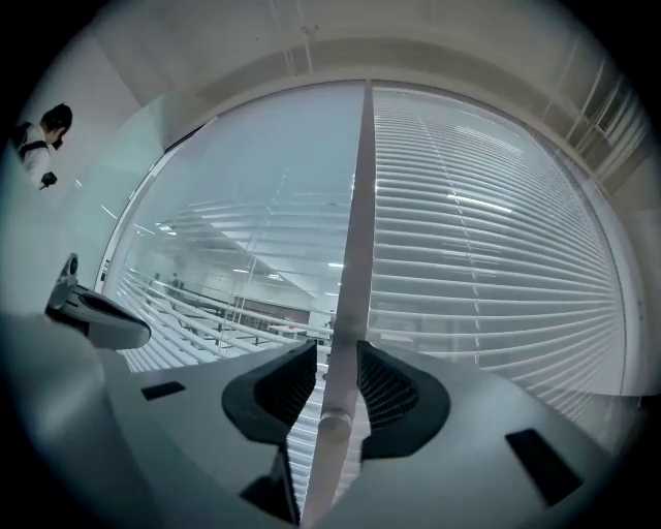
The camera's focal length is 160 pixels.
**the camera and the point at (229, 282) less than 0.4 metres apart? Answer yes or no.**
Yes.

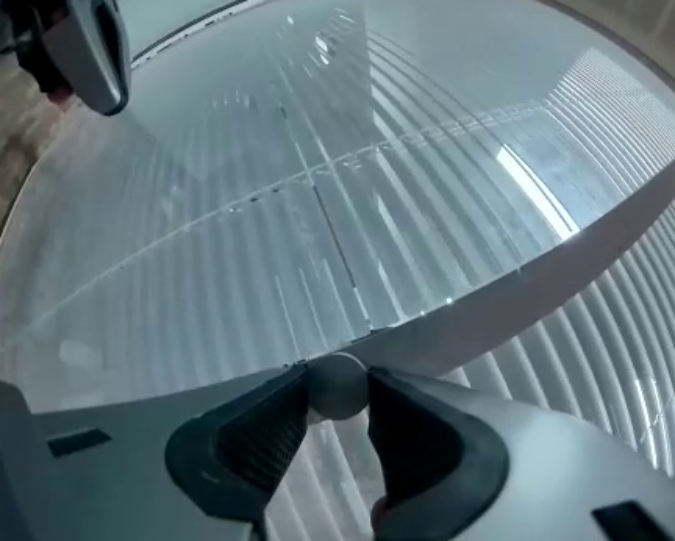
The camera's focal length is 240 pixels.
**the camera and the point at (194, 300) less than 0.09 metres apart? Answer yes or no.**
No.

